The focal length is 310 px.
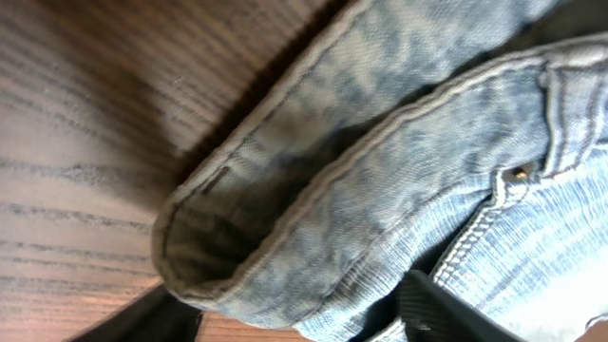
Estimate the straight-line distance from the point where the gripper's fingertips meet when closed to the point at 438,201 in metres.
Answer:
0.050

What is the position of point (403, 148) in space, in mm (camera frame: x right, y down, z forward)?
(25, -6, 78)

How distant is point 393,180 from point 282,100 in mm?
37

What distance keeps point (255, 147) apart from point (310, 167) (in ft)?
0.052

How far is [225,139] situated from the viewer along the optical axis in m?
0.078

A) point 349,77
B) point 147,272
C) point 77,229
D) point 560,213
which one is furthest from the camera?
point 560,213

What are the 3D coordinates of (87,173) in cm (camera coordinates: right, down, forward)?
(-5.3, 0.0, 7.5)

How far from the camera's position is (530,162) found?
0.101 m

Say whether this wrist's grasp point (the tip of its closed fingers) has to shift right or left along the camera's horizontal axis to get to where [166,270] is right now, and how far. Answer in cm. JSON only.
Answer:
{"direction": "left", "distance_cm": 3.2}

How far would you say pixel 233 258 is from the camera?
86 millimetres

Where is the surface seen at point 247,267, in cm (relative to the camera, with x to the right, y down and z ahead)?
(-1.4, 2.3, 7.4)

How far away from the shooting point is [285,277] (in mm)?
80

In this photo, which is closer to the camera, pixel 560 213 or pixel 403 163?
pixel 403 163

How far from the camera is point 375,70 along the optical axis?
2.57 inches

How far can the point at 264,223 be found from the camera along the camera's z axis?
0.086 m

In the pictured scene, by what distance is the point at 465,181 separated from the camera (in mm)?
98

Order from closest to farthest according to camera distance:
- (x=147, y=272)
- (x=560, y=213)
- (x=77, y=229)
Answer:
(x=77, y=229) → (x=147, y=272) → (x=560, y=213)

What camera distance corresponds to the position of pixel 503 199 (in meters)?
0.112

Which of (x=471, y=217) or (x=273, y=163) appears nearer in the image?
(x=273, y=163)

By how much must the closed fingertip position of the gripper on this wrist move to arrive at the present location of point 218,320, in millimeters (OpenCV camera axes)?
(-39, 35, 47)

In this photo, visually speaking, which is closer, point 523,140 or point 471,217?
point 523,140

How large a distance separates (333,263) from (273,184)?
29 mm

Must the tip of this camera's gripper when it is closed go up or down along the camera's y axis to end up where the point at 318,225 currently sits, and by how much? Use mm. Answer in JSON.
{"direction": "up", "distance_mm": 20}

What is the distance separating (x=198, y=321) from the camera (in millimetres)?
90

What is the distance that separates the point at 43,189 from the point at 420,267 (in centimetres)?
12.3

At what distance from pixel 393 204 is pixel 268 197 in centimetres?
3.6
